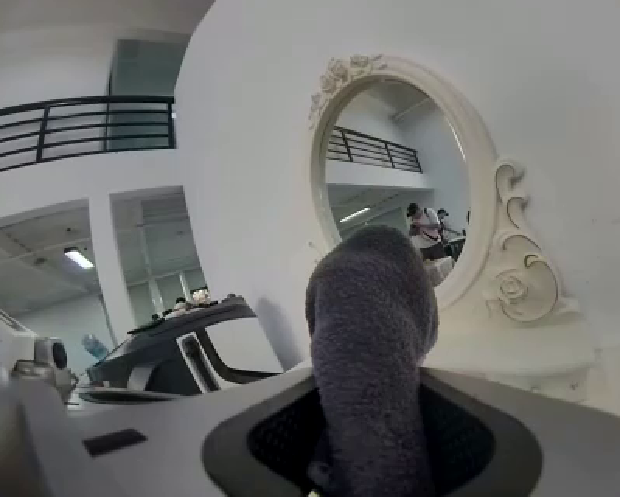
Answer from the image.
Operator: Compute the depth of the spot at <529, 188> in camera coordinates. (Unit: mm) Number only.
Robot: 287
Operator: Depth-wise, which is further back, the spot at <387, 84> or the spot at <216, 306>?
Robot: spot at <216, 306>
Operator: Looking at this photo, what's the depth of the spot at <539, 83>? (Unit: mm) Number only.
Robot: 231
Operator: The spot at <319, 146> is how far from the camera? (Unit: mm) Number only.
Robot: 700
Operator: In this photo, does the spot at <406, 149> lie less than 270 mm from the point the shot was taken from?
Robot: no
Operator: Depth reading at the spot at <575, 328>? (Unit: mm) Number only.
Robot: 225
